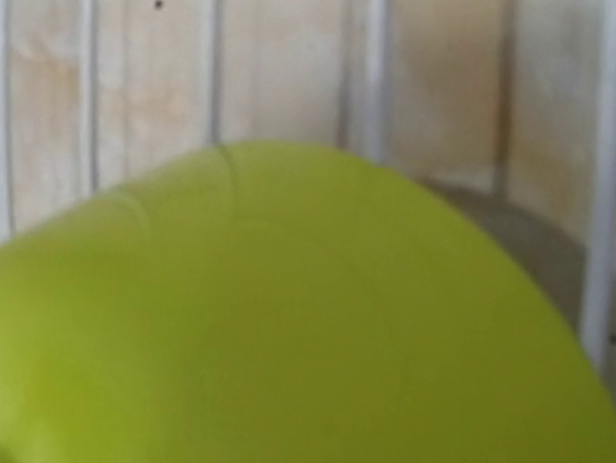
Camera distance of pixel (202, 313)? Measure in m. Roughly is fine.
0.07 m
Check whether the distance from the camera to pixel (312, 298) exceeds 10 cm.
No
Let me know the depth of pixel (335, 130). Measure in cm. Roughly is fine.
14 cm
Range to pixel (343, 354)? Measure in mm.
73 mm
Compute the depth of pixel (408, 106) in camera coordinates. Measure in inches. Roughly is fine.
5 in
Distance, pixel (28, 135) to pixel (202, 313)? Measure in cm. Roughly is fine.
15 cm
